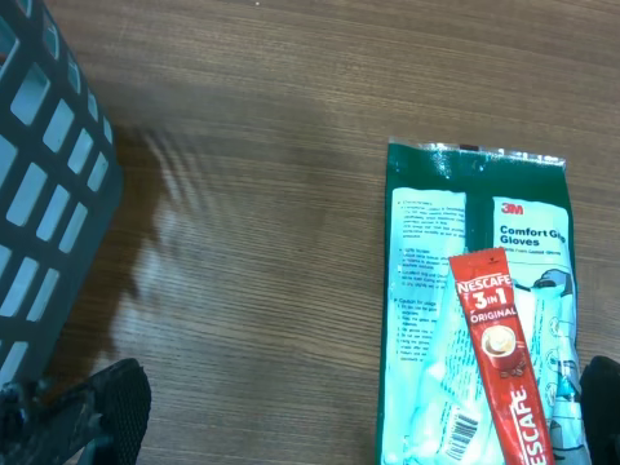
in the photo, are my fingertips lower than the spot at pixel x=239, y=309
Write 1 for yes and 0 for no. 1
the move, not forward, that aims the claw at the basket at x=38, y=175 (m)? Left 0.143 meters, then up 0.016 meters
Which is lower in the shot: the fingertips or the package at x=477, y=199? The fingertips
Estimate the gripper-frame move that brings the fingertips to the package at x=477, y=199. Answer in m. Right 0.076 meters, then down 0.035 meters, then forward 0.203 meters
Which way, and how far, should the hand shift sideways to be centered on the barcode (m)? Right 0.052 meters
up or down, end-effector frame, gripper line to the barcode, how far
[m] Down 0.117 meters
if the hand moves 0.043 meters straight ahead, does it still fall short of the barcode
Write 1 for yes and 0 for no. 1
